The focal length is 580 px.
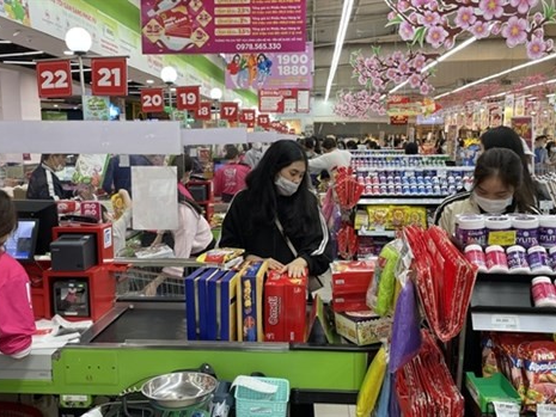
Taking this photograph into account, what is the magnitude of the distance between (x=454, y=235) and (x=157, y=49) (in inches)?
222

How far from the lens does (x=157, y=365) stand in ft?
8.09

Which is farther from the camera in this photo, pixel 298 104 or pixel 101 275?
pixel 298 104

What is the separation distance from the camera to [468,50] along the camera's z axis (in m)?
21.8

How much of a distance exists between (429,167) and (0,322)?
6233 mm

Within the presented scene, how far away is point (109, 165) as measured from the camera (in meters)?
5.51

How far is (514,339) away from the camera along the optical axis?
2133 mm

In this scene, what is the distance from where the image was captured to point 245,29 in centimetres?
706

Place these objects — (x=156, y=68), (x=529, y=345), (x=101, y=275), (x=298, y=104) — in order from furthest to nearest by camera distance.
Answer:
(x=298, y=104)
(x=156, y=68)
(x=101, y=275)
(x=529, y=345)

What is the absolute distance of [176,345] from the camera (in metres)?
2.47

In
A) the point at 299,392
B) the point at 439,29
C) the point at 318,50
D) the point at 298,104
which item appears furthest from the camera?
the point at 318,50

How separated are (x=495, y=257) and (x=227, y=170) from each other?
21.2 ft

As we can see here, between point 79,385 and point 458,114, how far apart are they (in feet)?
94.7

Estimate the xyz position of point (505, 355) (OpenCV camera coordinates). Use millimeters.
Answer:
(814, 528, 2098)

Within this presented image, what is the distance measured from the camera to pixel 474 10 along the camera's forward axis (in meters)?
5.60

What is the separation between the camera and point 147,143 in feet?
9.62

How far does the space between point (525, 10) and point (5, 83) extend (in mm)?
9959

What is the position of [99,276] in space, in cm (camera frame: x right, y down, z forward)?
(-91, 35, 292)

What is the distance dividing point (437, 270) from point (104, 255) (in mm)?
1759

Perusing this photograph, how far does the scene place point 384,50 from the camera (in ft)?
75.8

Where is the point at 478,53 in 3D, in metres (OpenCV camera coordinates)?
(7.47, -5.79, 21.74)

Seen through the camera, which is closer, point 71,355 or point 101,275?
point 71,355

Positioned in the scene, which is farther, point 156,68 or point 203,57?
point 203,57
